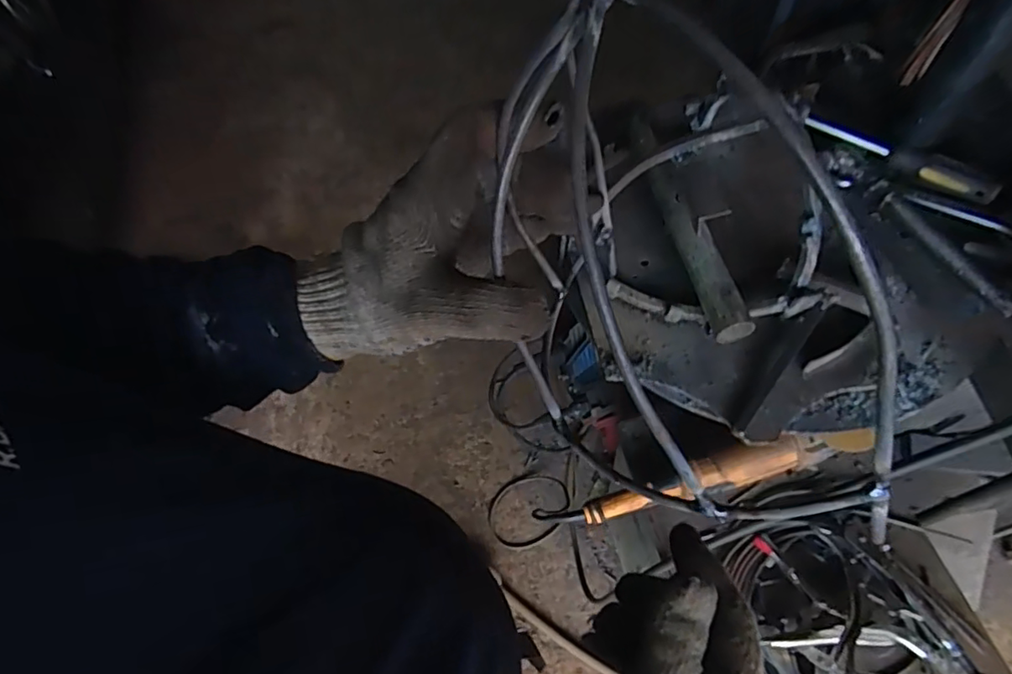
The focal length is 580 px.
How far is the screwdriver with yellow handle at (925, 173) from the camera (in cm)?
59.6
